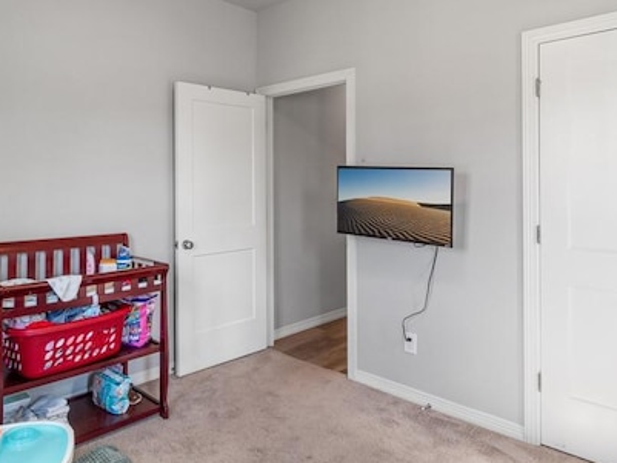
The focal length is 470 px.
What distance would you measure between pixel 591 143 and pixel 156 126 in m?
2.49

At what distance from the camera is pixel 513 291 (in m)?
2.55

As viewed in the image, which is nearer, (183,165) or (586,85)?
(586,85)

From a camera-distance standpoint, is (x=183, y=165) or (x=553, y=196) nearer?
(x=553, y=196)

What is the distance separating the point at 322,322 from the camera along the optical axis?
4.51m

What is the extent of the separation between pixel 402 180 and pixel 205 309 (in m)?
1.66

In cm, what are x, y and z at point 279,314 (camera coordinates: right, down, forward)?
(-27, 71, 409)

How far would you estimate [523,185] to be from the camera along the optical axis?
2.45 meters

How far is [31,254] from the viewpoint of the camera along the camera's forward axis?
2488 mm

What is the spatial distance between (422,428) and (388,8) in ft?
8.06

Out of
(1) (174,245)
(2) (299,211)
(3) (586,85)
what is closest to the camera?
(3) (586,85)

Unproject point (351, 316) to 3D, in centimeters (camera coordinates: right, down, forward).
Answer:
(28, 57, 326)

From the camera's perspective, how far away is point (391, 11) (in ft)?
9.43

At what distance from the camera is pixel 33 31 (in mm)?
2440

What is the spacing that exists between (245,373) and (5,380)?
1556 mm

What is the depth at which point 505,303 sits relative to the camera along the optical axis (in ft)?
8.47

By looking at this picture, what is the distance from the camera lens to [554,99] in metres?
2.34

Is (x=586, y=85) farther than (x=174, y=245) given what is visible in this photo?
No

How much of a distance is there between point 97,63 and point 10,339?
167 cm

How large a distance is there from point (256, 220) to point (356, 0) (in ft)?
5.63

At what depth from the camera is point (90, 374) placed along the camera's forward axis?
2.81 m

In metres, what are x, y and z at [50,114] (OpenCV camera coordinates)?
(-1.50, -0.68, 2.55)

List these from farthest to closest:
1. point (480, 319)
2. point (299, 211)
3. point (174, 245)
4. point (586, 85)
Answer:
point (299, 211), point (174, 245), point (480, 319), point (586, 85)
